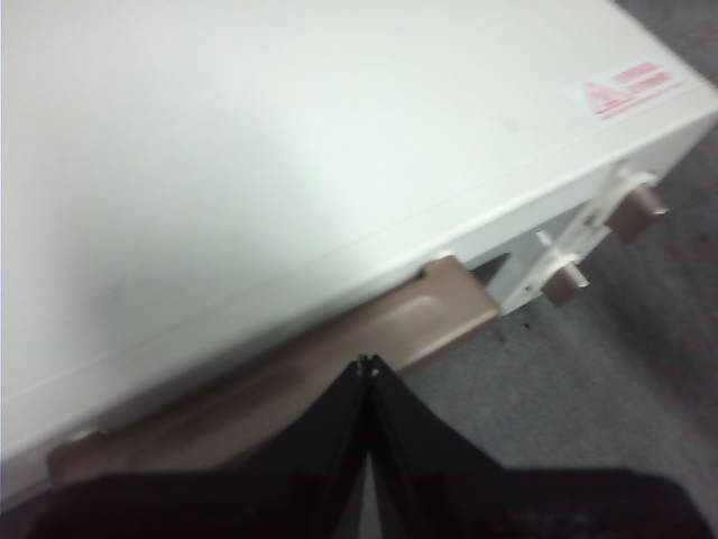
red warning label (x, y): column 625, row 88
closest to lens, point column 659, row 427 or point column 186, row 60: Point column 186, row 60
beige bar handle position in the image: column 336, row 359
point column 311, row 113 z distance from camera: 18.5 cm
